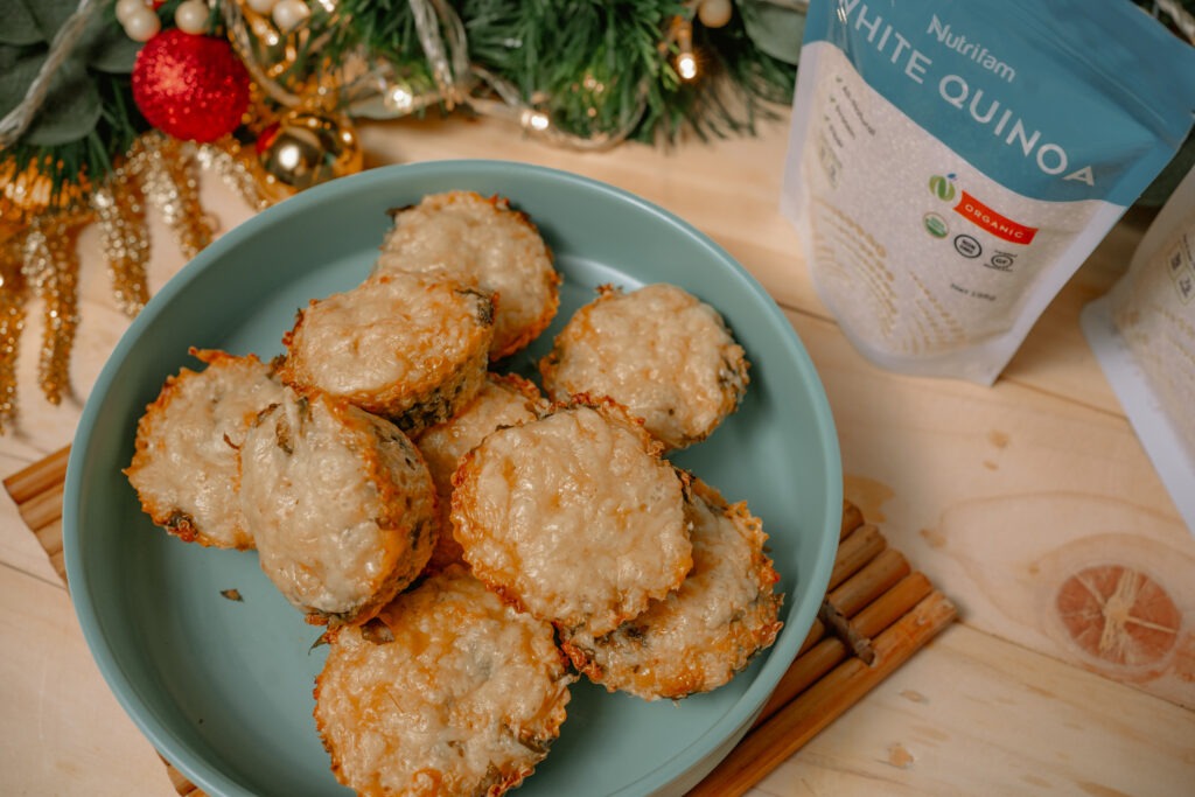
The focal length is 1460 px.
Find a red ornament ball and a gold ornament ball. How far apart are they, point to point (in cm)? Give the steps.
Red ornament ball: at (190, 85), depth ≈ 47.3 cm
Gold ornament ball: at (308, 152), depth ≈ 49.0 cm
Offset across the image ≈ 4.0 cm
Depth offset = 49.0 − 47.3 = 1.7 cm
Straight-line distance = √(offset across the image² + depth offset²) = √(4.0² + 1.7²) = 4.3 cm
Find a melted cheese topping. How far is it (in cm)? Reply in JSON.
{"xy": [574, 518], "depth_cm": 39.5}
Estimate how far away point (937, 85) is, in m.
0.41
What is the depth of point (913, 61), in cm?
41.3
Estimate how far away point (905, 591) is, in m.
0.46
